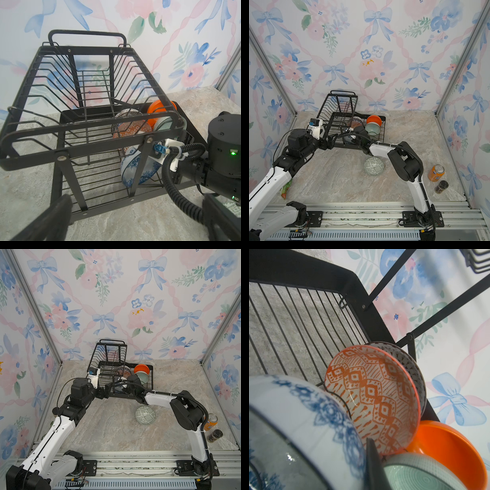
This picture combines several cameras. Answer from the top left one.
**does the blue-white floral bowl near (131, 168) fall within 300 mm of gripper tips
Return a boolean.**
true

